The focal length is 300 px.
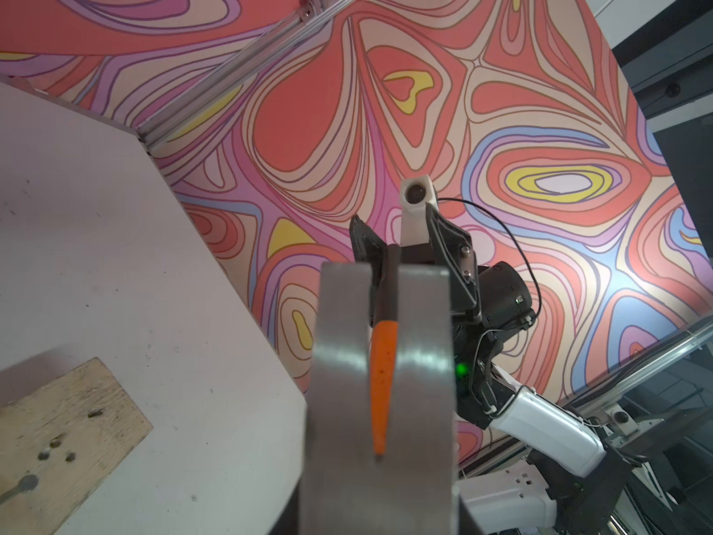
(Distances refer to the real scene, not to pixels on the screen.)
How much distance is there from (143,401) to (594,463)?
0.560 meters

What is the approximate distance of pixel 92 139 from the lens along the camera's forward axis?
49.2 centimetres

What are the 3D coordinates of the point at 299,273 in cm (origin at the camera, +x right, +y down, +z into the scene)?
(-13.0, 1.2, 70.6)

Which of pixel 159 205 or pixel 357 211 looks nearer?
pixel 159 205

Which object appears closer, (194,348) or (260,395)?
(194,348)

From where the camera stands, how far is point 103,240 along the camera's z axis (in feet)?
1.337

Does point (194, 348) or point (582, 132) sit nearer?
point (194, 348)

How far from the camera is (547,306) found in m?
0.676

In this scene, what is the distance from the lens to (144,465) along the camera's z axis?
302mm

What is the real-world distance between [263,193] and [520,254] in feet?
1.980

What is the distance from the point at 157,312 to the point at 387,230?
0.450 meters

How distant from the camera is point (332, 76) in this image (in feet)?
2.168

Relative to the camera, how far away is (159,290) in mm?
448

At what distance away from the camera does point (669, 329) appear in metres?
0.672

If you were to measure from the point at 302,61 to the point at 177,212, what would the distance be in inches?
15.96

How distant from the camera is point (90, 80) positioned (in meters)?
0.518

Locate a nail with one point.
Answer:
(0, 498)

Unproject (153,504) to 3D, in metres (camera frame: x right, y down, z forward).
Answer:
(-0.189, 0.208, 0.292)
